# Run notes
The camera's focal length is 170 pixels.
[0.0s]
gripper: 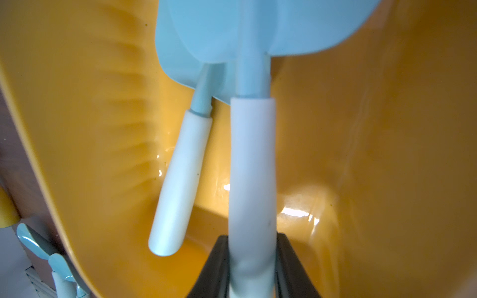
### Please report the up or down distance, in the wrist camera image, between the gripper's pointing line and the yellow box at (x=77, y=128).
A correction of 2.2 inches up.

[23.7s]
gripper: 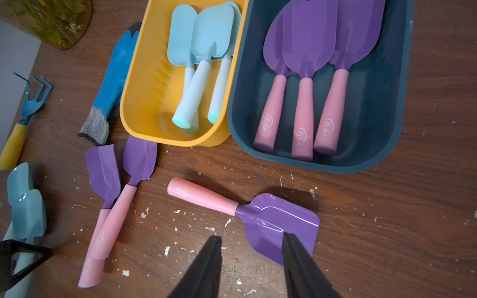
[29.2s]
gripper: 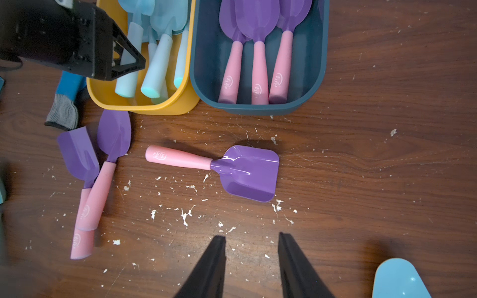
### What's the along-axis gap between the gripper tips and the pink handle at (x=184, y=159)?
Around 6.5 inches forward.

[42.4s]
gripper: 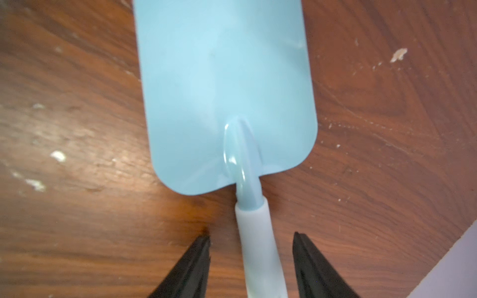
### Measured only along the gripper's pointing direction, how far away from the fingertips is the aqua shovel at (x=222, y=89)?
I'd say 0.3 inches.

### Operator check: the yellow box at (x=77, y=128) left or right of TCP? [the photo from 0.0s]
Left, judging by the image.

